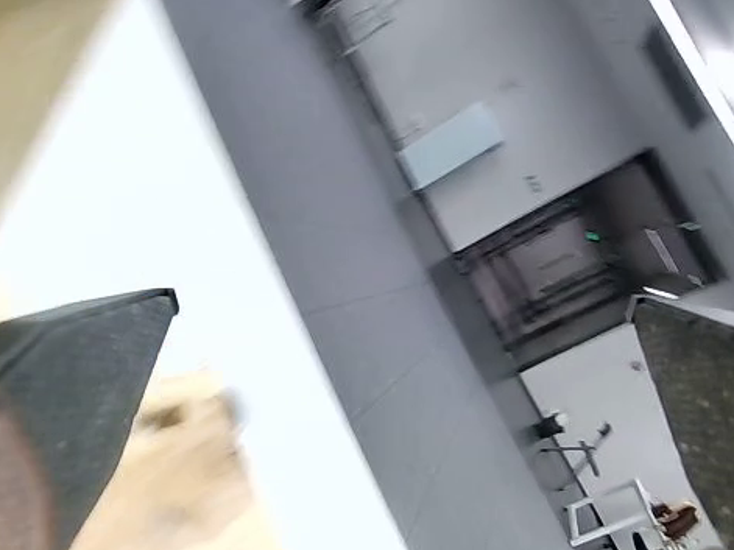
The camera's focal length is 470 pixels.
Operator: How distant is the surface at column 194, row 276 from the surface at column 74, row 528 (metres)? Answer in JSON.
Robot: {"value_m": 0.273}
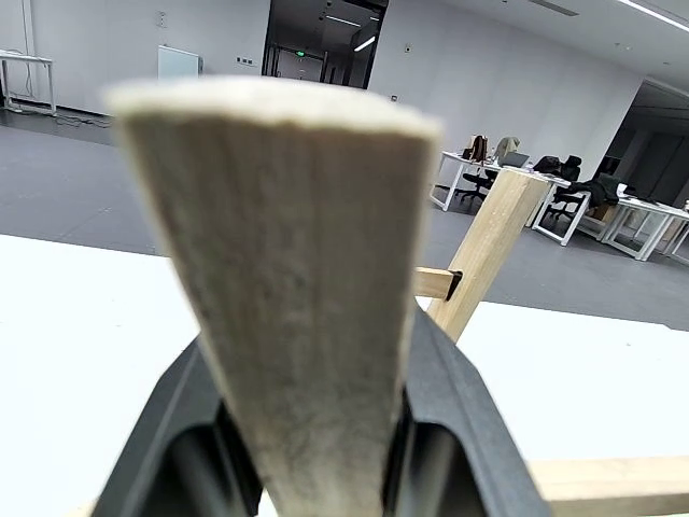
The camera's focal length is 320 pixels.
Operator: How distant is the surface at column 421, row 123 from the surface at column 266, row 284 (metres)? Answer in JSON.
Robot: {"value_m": 0.032}
